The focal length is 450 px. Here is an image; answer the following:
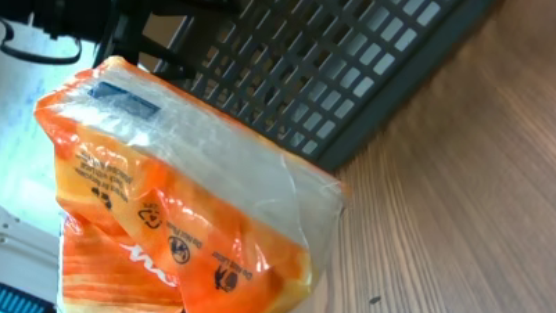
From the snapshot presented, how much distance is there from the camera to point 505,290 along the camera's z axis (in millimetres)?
329

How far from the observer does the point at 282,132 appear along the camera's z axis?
60.2 cm

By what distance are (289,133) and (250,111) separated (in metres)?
0.061

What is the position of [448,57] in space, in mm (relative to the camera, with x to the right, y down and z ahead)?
(198, -117, 555)

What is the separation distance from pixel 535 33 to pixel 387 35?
150mm

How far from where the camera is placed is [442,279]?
379 mm

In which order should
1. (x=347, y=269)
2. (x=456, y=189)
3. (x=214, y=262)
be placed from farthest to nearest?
(x=347, y=269) → (x=456, y=189) → (x=214, y=262)

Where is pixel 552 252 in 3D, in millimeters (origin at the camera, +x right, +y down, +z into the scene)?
(179, 64, 317)

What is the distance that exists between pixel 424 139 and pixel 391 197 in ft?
0.240

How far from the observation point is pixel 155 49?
433 mm

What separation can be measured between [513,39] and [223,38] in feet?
1.008

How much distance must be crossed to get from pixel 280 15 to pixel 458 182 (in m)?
0.257

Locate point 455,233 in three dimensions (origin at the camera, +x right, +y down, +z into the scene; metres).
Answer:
(0.146, 0.064, 0.394)

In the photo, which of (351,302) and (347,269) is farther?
(347,269)

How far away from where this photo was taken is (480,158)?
0.420 meters

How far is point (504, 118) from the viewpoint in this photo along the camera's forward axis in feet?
1.390

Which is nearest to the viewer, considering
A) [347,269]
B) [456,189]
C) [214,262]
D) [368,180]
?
[214,262]

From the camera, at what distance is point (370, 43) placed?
1.788ft

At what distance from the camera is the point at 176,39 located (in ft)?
1.667

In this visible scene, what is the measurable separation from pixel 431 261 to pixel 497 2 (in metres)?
0.316

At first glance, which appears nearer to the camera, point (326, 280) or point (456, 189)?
point (456, 189)

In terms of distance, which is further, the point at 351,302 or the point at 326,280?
the point at 326,280

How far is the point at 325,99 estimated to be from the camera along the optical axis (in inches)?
22.75
